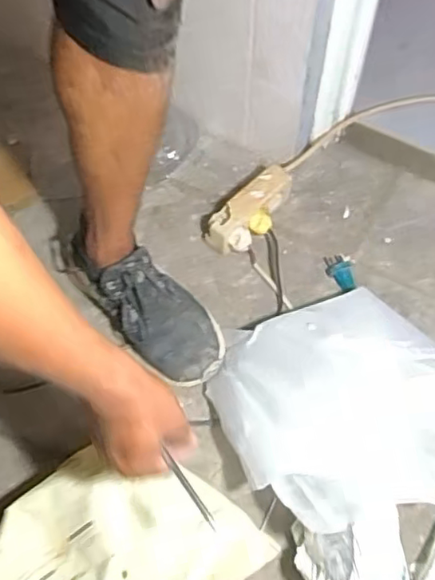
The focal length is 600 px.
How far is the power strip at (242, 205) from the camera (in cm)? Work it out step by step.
Edges: (279, 166), (215, 250)
Physical span ~ 16.0 cm
Span in the image = sqrt((279 - 215)**2 + (250 - 166)**2) = 106 px
Distance = focal length * physical span / span in the image = 600 * 16.0 / 106 = 90.6 cm
